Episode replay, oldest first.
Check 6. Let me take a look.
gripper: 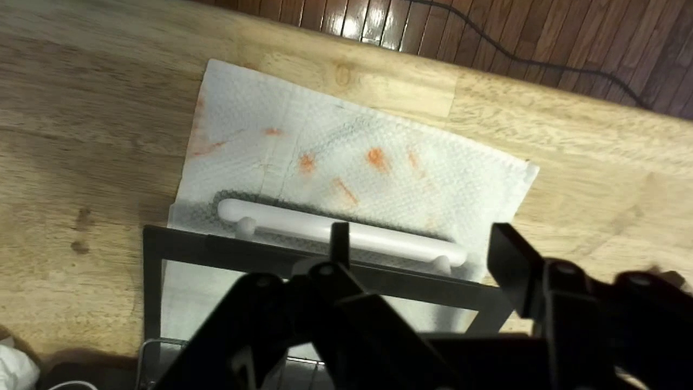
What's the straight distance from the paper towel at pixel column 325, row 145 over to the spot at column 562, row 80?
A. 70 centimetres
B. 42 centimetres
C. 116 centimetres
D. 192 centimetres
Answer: C
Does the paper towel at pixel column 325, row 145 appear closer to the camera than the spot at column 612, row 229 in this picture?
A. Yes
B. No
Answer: A
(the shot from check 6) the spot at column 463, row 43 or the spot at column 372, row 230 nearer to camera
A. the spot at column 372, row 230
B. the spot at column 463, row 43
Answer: A
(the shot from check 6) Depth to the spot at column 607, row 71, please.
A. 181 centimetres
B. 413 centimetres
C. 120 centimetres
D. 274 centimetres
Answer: C
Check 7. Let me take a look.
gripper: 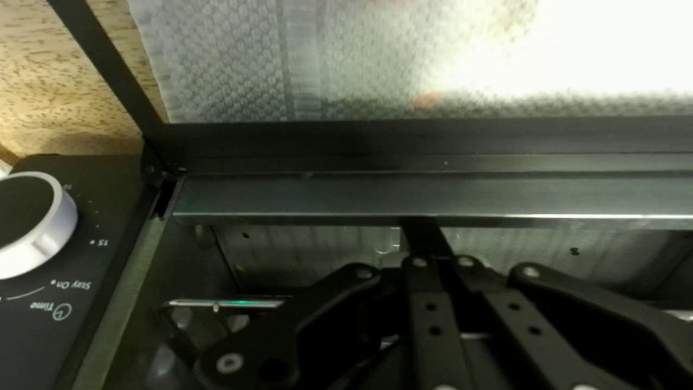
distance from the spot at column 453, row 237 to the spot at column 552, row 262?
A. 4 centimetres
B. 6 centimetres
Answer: B
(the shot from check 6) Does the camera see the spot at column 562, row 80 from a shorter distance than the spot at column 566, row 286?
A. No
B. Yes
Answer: A
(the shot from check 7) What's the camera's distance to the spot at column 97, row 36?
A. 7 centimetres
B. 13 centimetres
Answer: B
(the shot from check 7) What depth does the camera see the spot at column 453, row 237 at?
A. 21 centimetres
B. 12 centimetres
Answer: A
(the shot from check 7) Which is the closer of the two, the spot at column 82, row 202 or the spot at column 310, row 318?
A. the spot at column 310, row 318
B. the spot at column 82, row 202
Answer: A
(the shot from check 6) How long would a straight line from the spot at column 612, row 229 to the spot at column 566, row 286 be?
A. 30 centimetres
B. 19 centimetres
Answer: A
